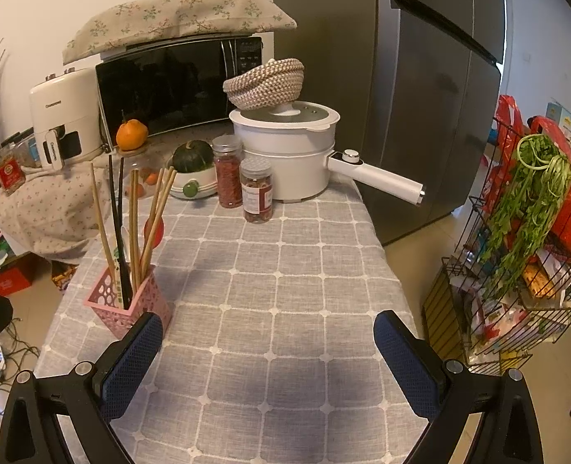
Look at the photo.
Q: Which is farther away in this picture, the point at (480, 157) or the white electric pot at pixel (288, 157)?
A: the point at (480, 157)
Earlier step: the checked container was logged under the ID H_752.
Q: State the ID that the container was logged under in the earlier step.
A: The container was logged under the ID H_752.
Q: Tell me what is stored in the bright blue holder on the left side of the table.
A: The holder is pink; it contains chopsticks or similar sticks.
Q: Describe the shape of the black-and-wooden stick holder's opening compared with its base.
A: The holder is a small basket-like container that is wider at its open top than at its base.
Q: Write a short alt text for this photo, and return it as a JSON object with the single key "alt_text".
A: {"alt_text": "A gripper's two dark fingers over a table with a checked cloth, with kitchen items towards the back and a wire rack of greens on the right."}
